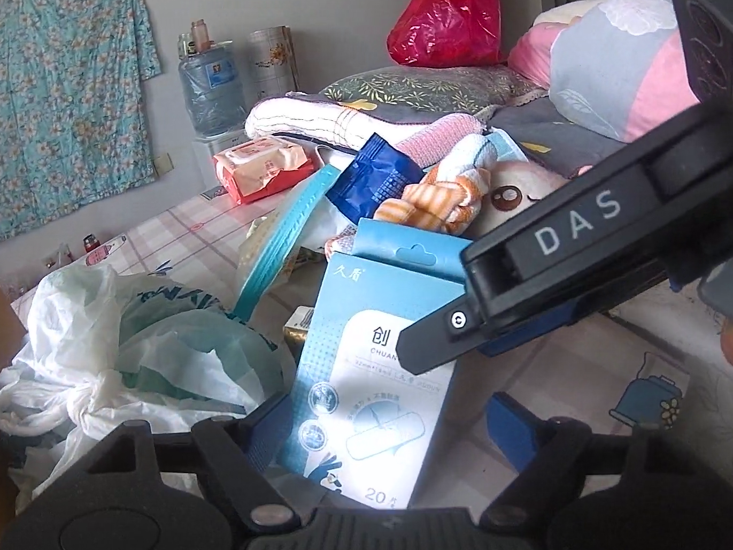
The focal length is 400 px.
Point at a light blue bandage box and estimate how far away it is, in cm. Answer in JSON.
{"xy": [364, 417], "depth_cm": 17.3}
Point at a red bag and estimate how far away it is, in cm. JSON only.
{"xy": [450, 21], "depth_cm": 62.8}
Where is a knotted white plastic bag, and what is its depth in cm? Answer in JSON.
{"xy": [114, 350], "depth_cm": 16.2}
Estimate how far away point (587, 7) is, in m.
0.950
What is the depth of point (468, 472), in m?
0.191
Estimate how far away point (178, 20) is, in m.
1.286
